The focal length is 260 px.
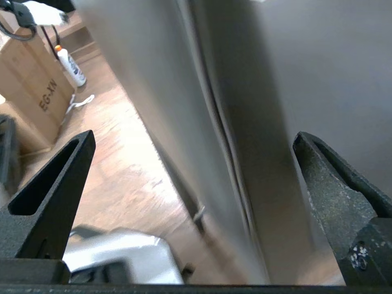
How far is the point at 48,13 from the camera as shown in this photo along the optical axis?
296 mm

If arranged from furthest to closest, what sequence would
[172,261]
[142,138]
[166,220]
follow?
1. [142,138]
2. [166,220]
3. [172,261]

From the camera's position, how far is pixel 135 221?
859mm

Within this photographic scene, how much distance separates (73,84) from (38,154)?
1.610ft

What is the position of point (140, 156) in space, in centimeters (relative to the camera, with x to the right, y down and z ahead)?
(-22.4, 3.8, 103.0)

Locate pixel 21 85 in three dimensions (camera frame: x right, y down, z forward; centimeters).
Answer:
(-73.8, -26.0, 104.6)

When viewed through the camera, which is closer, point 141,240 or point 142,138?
point 141,240

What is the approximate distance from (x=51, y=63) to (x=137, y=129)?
61.9 cm

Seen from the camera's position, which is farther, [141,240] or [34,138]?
[34,138]

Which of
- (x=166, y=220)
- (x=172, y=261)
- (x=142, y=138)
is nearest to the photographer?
(x=172, y=261)

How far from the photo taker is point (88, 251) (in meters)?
0.572

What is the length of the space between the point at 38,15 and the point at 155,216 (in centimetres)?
68.0

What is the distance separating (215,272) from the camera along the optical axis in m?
0.723

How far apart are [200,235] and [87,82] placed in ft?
3.803

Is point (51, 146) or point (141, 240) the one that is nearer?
point (141, 240)

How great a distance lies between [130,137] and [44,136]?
40.4 centimetres

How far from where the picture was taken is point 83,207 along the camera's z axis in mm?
946

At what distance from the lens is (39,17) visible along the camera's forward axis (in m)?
0.303

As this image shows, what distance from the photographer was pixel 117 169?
3.325 ft

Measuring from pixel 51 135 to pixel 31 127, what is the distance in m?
0.111

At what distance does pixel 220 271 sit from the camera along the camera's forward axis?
0.724 meters

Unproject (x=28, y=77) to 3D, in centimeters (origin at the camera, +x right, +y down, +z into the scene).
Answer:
(-74.1, -30.8, 109.5)

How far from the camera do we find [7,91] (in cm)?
96.6
